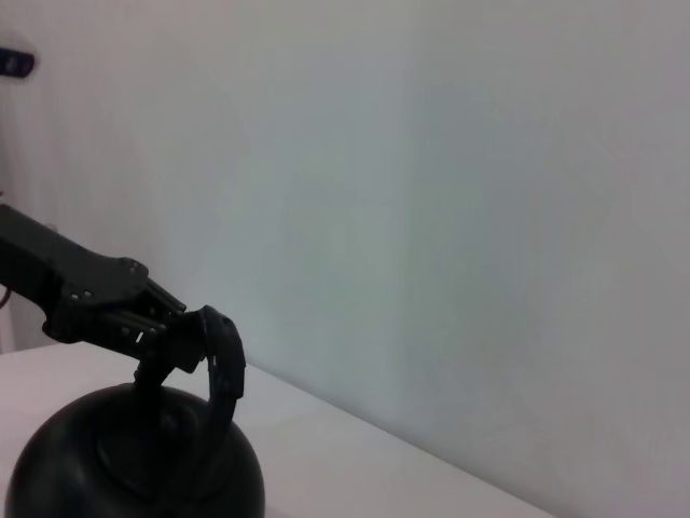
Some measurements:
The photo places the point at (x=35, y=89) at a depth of 1015 mm.
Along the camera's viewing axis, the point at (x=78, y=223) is 999 mm out.
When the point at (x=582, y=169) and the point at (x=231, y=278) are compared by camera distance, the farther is the point at (x=231, y=278).
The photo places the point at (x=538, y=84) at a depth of 416 mm.
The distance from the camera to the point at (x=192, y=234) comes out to 762 mm.
